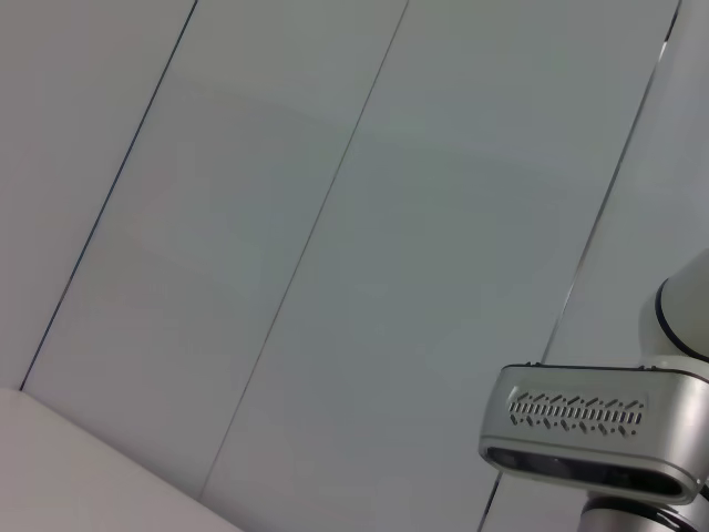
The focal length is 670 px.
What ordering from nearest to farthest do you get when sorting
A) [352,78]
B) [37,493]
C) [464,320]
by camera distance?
[37,493] → [464,320] → [352,78]

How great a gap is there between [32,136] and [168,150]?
0.217 meters

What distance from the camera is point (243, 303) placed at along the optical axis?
3.506ft

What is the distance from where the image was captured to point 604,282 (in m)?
0.875

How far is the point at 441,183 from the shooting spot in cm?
99.2

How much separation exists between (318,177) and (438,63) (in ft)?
0.828

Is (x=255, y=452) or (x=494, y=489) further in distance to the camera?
(x=255, y=452)

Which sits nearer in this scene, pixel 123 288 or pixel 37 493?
pixel 37 493

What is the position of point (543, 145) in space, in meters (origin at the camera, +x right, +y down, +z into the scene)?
(0.275, -0.175, 0.949)

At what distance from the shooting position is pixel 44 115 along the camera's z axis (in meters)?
1.050

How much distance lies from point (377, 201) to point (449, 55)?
0.247 metres

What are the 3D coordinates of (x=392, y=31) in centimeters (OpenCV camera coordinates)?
(7.2, -37.9, 107.6)

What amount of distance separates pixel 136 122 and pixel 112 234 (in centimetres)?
20.3

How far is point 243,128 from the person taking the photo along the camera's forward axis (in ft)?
3.727

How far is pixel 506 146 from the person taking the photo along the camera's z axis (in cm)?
96.8

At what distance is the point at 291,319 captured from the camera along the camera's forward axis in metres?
1.033

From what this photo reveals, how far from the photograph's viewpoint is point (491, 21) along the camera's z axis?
101.9 centimetres

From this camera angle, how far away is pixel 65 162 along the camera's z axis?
110.5cm

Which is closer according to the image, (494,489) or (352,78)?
(494,489)

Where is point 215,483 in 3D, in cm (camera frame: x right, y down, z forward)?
(-19.7, 31.9, 101.5)

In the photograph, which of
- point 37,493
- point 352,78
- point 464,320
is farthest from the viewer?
point 352,78

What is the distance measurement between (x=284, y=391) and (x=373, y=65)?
1.736 feet

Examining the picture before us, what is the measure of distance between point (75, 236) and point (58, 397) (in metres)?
0.273
